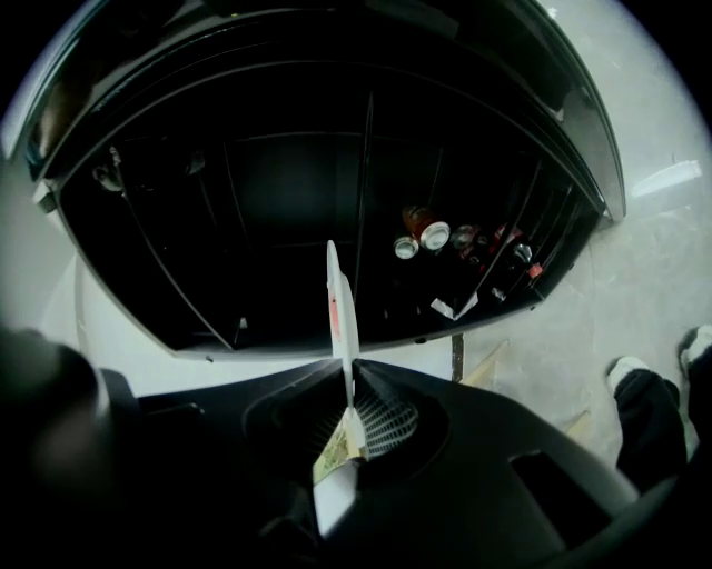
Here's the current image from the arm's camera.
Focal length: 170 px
real distance the spot at pixel (382, 355) to the spot at pixel (414, 358)	0.178m
the spot at pixel (505, 340) camera depth	0.561m
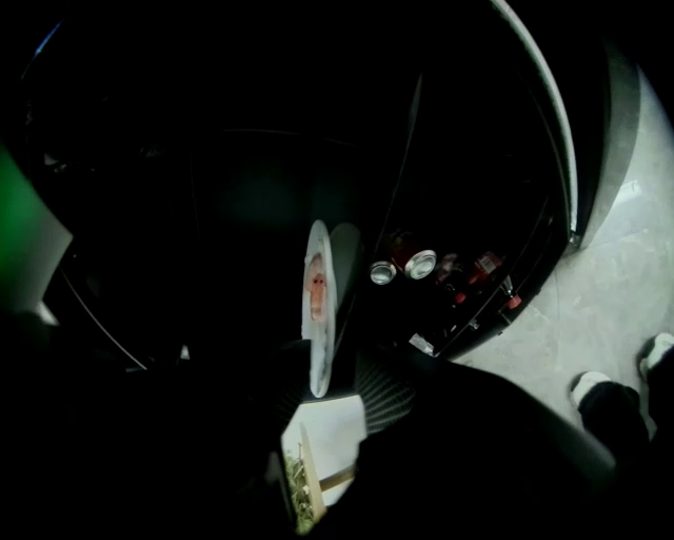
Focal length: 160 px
real distance the spot at pixel (451, 262) to the spot at pixel (476, 319)	0.235m
the spot at pixel (478, 338) camera depth	0.297m
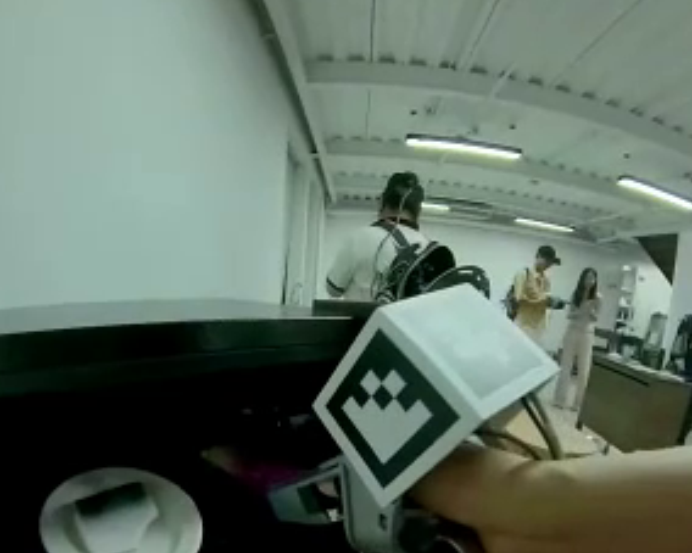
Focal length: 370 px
real distance the spot at pixel (183, 257) to the plate near (118, 522)	1.266m
the plate near (118, 522) camera depth	0.194m
